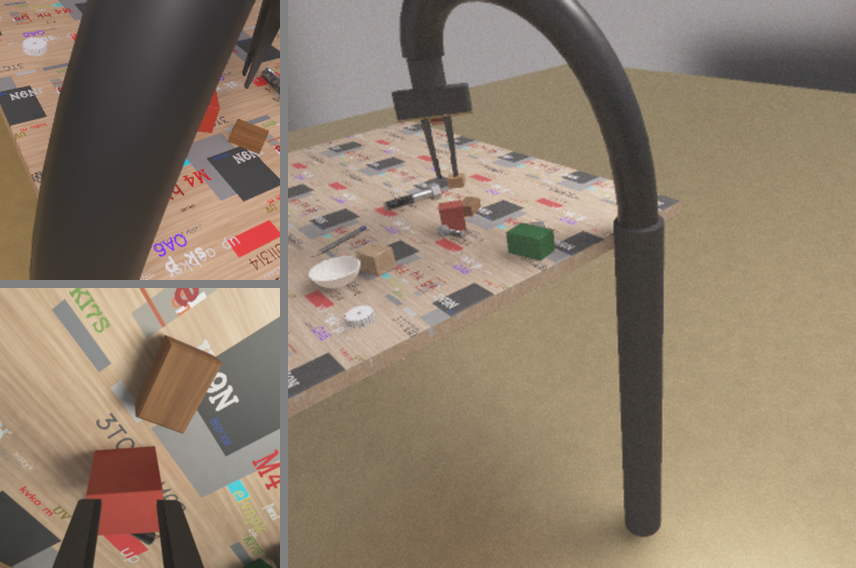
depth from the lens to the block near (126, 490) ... 6.0 in
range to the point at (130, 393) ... 6.8 in
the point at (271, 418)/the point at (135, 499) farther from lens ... the point at (271, 418)
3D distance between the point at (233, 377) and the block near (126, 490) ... 3.8 in
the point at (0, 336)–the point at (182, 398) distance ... 4.4 in
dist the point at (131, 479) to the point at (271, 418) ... 4.1 in
